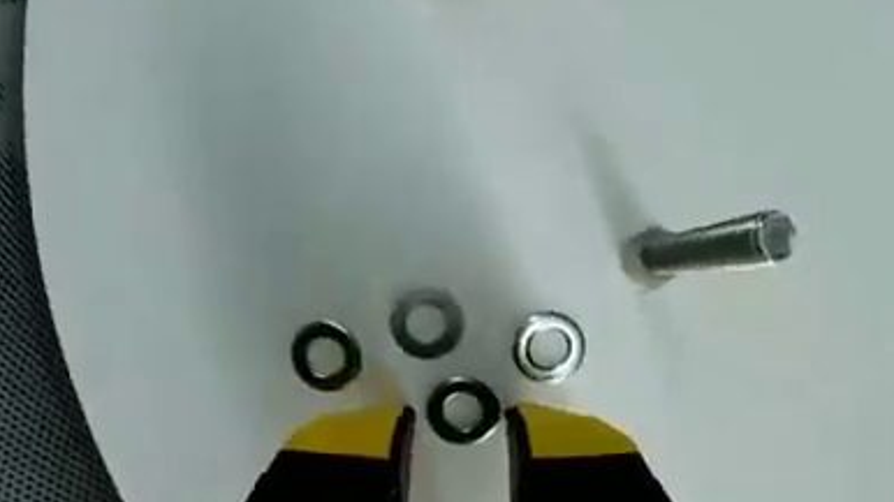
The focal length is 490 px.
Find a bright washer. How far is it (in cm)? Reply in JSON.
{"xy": [547, 348], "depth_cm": 12.6}
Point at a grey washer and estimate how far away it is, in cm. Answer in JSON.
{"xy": [427, 325], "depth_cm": 12.8}
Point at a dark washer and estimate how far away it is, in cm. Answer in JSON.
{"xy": [327, 355], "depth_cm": 12.7}
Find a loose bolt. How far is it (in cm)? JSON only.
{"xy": [714, 248], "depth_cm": 8.6}
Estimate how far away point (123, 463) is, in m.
0.121
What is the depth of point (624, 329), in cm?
12.6
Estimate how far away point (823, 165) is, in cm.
13.2
